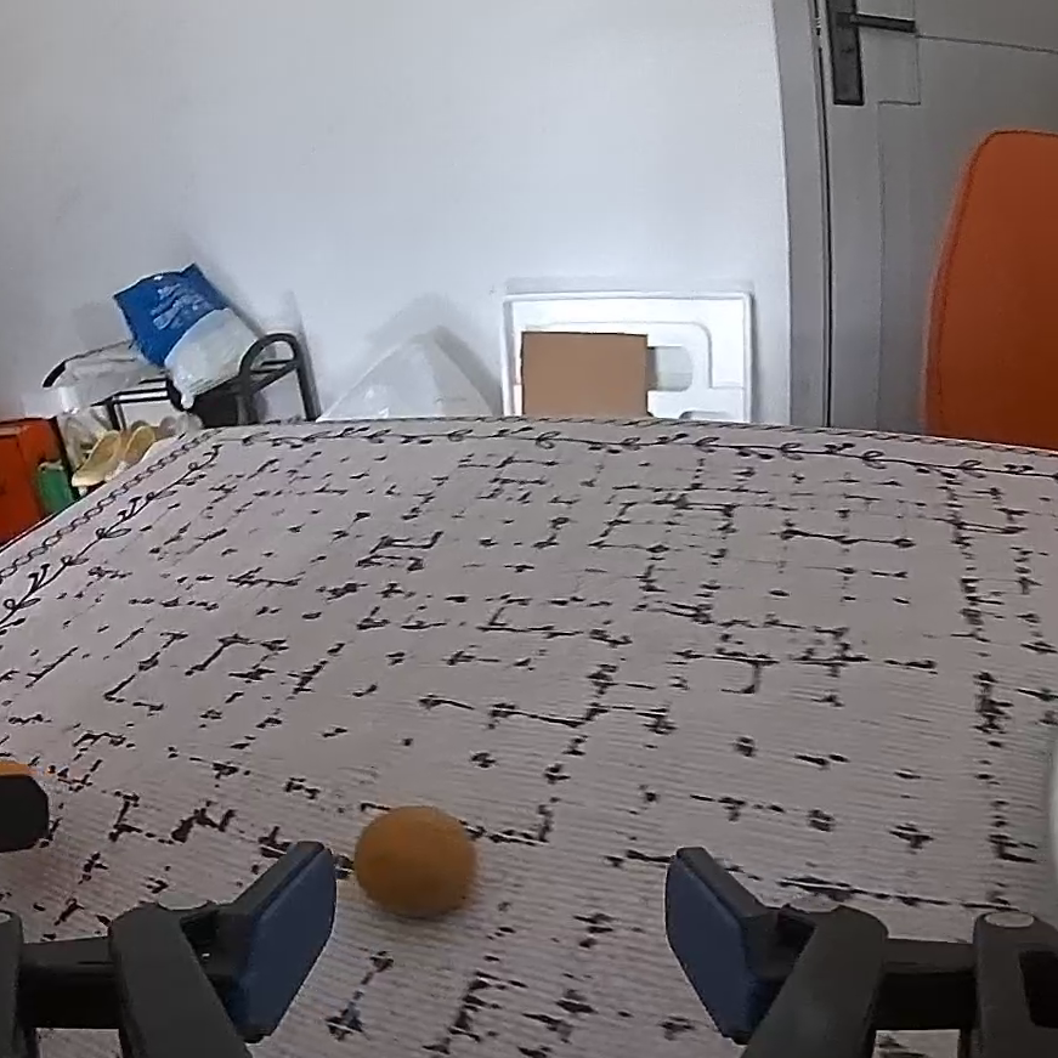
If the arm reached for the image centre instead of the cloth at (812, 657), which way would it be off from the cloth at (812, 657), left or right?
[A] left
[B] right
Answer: A
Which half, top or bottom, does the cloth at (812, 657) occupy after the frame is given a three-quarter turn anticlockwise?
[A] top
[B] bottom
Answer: B
